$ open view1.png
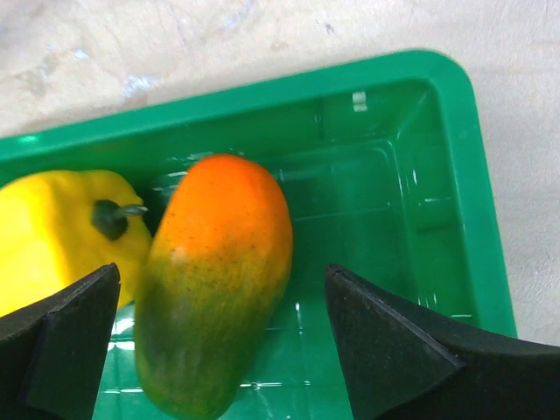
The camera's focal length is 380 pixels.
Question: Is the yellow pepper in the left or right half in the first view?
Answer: Left

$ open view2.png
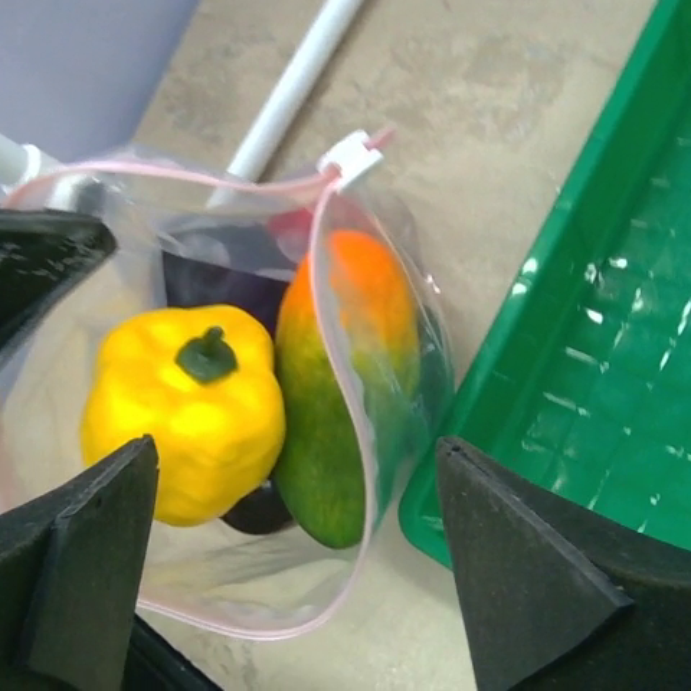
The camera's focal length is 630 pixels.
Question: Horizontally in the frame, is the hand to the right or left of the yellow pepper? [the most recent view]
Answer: Right

